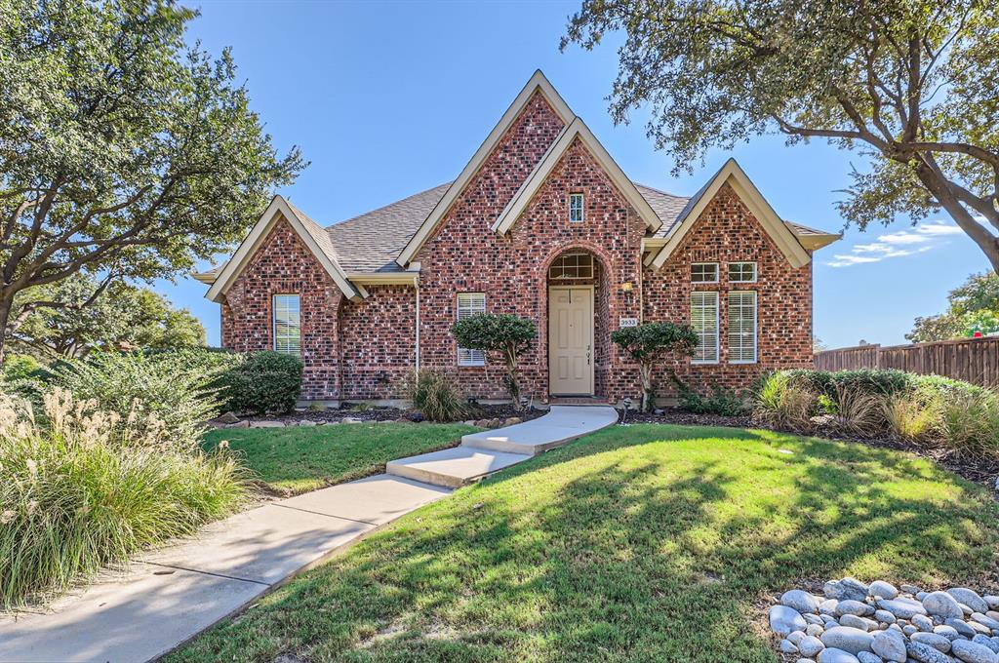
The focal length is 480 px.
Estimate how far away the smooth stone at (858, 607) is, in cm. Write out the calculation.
Opposite edges: (836, 606), (875, 609)
Actual size ≈ 23.4 cm
Size in pixels = sqrt((875 - 836)^2 + (609 - 606)^2) = 39 px
Distance from the camera = focal length * actual size / size in pixels = 480 * 23.4 / 39 = 288.0 cm
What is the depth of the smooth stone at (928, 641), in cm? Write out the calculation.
Opposite edges: (911, 634), (951, 648)
Actual size ≈ 23.2 cm
Size in pixels = sqrt((951 - 911)^2 + (648 - 634)^2) = 42 px
Distance from the camera = focal length * actual size / size in pixels = 480 * 23.2 / 42 = 265.1 cm
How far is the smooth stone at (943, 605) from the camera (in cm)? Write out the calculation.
Opposite edges: (921, 602), (964, 614)
Actual size ≈ 27.5 cm
Size in pixels = sqrt((964 - 921)^2 + (614 - 602)^2) = 45 px
Distance from the camera = focal length * actual size / size in pixels = 480 * 27.5 / 45 = 293.3 cm
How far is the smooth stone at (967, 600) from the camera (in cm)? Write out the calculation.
Opposite edges: (949, 589), (988, 610)
Actual size ≈ 28.8 cm
Size in pixels = sqrt((988 - 949)^2 + (610 - 589)^2) = 44 px
Distance from the camera = focal length * actual size / size in pixels = 480 * 28.8 / 44 = 314.2 cm
